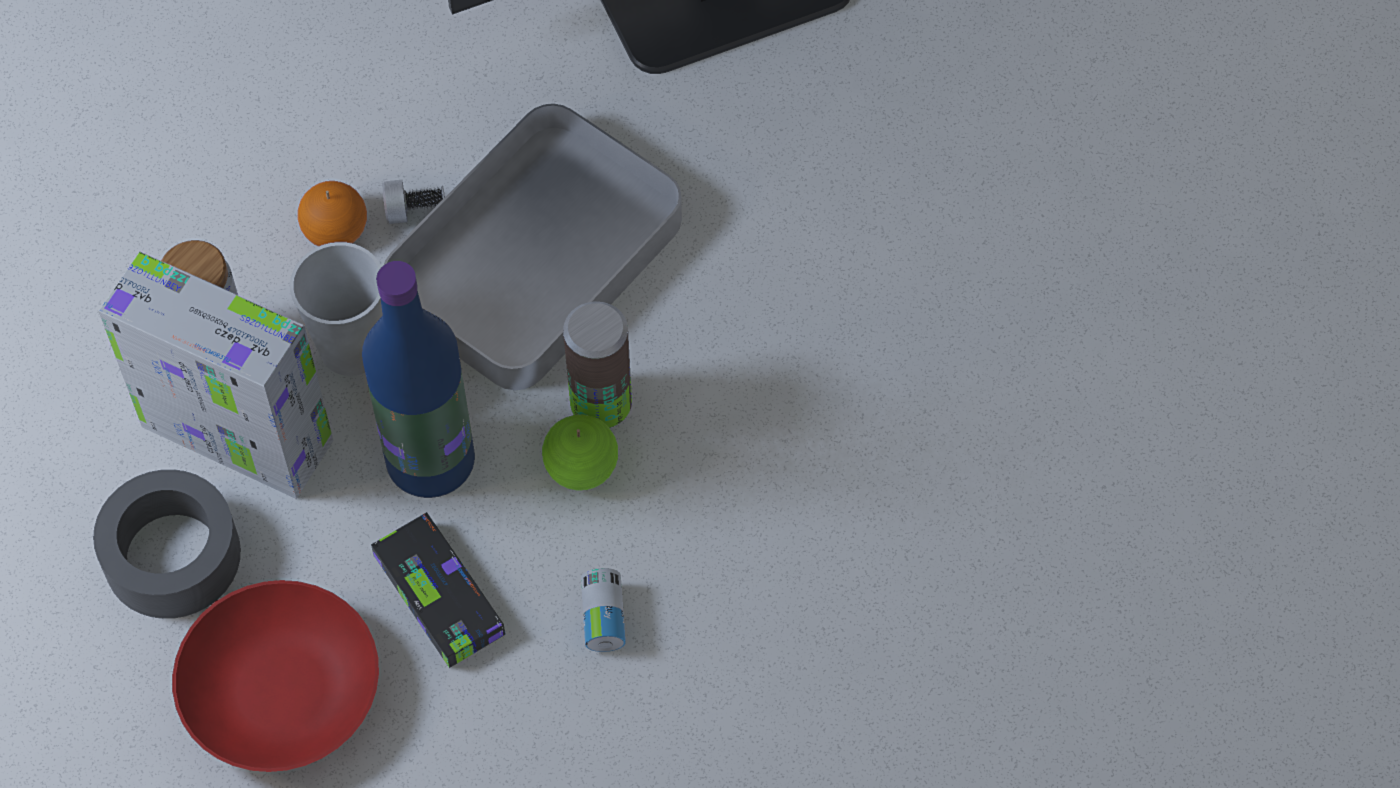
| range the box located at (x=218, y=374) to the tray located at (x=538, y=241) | 0.38 m. |
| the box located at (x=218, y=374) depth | 2.31 m. |
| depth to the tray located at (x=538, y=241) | 2.58 m. |
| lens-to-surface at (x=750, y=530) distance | 2.45 m. |
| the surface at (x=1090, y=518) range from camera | 2.46 m. |
